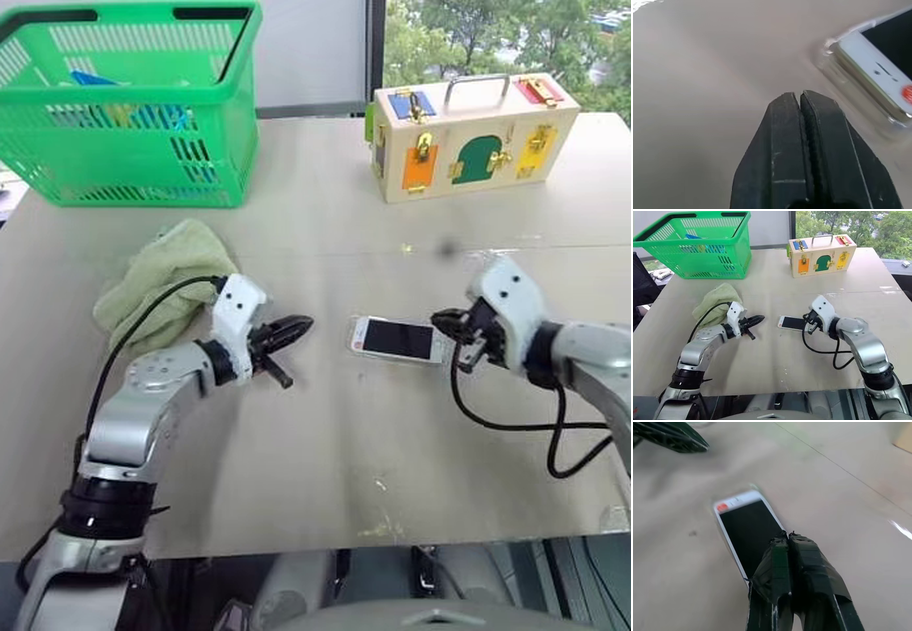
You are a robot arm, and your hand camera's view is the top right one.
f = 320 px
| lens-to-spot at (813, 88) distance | 15.5 centimeters |
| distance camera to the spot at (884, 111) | 15.0 centimeters |
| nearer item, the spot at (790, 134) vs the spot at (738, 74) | the spot at (790, 134) |
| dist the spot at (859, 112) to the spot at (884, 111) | 1.2 centimeters |
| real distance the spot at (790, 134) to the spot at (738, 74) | 8.7 centimeters |
